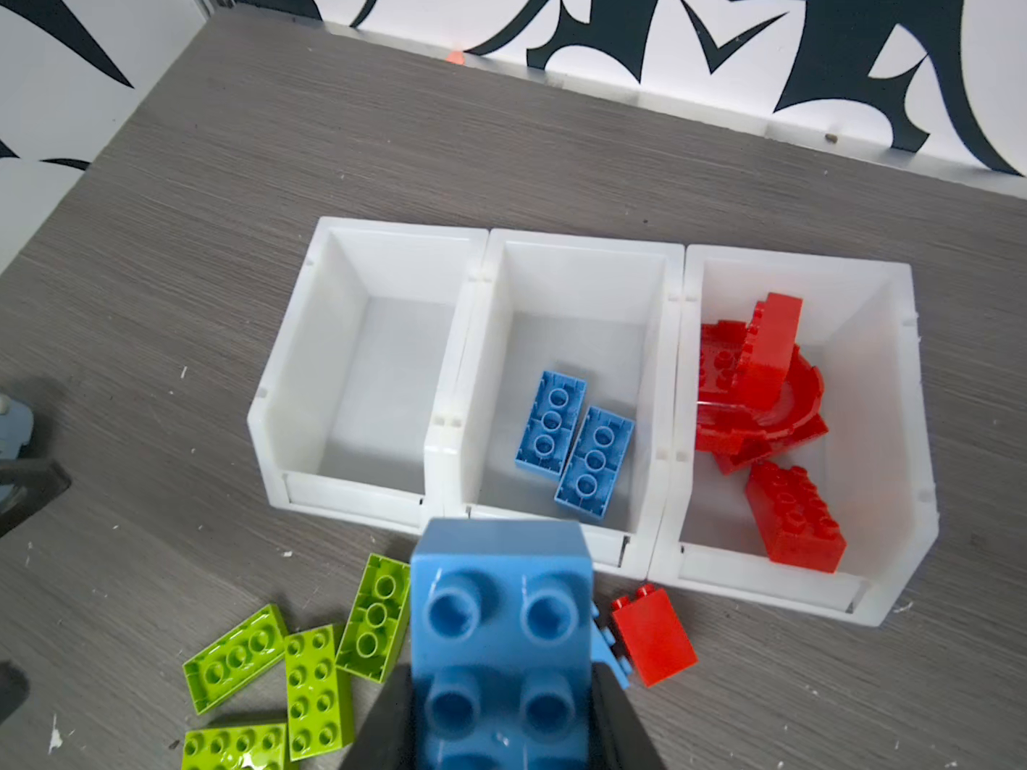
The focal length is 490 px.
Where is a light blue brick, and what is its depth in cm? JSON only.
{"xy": [500, 597], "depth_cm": 8.0}
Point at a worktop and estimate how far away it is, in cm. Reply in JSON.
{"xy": [589, 143], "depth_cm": 43.8}
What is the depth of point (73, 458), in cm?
38.7
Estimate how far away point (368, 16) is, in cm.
52.6
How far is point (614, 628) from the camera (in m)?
0.287
